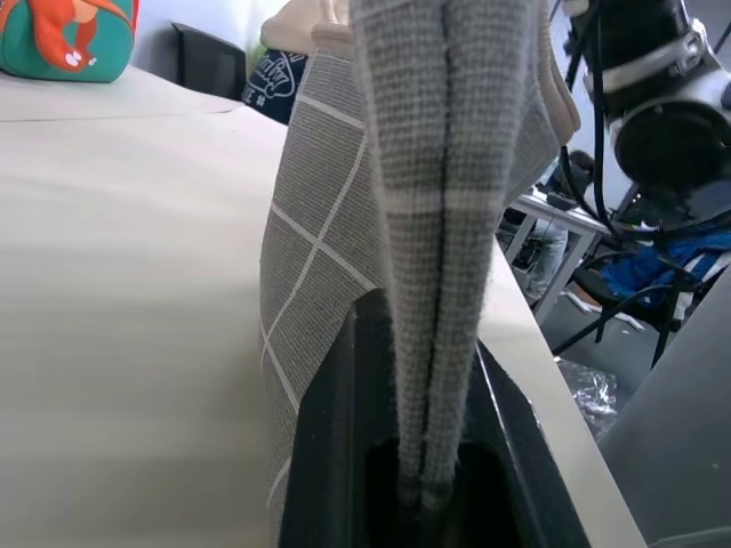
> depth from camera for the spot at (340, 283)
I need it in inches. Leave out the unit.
4.5
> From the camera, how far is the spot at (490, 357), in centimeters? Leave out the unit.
7.3
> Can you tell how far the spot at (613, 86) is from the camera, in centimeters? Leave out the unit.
27.0
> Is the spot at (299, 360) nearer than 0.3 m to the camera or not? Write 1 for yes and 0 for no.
1
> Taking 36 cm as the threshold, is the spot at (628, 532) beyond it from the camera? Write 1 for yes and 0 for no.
0
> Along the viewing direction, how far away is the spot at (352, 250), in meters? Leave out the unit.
0.113
